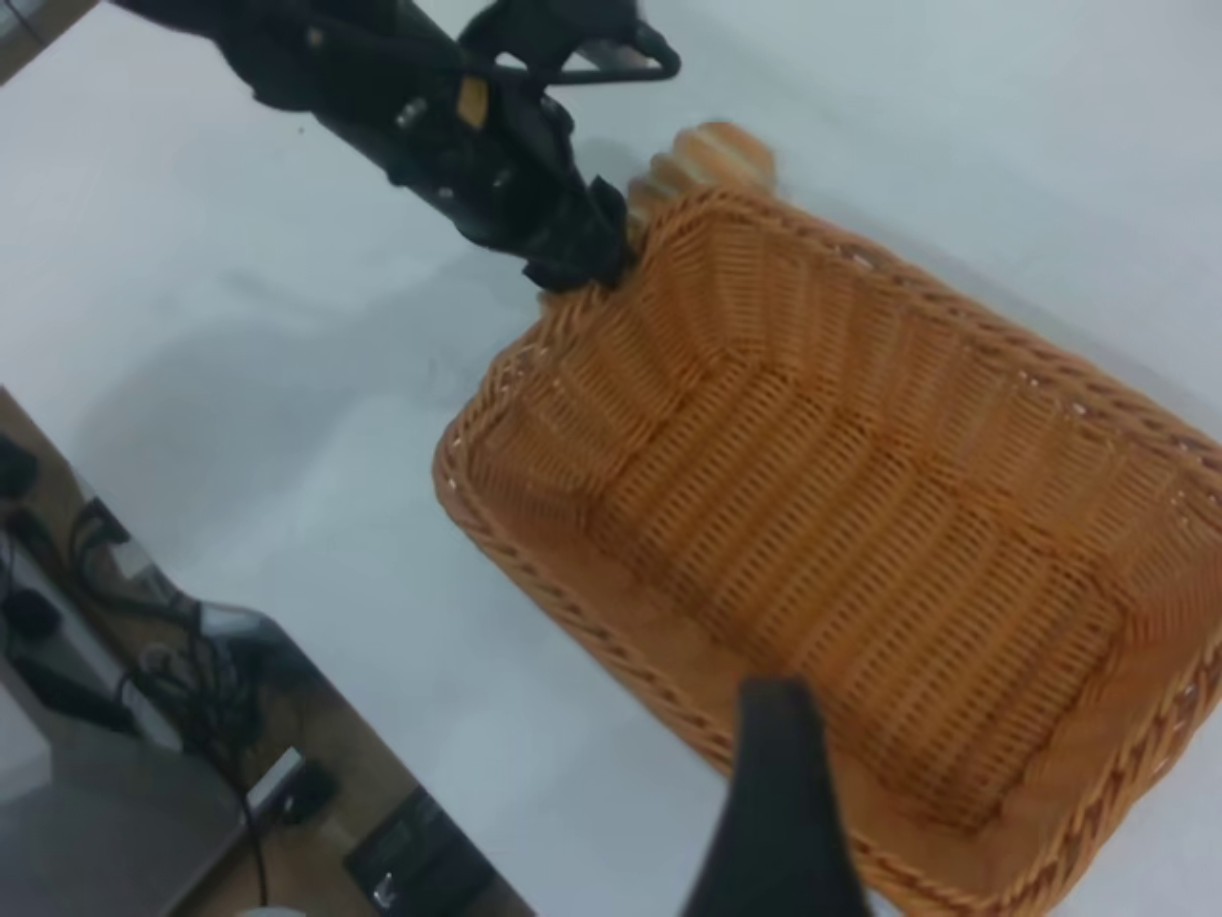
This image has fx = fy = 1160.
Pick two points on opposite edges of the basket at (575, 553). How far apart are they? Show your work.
Real span ≈ 28.7 cm
Edges: (565, 294), (1171, 765)
Span in the image = sqrt((1171 - 565)^2 + (765 - 294)^2) = 768 px
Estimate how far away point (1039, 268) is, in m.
0.557
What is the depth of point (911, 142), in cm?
59.9
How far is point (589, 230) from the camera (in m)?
0.463
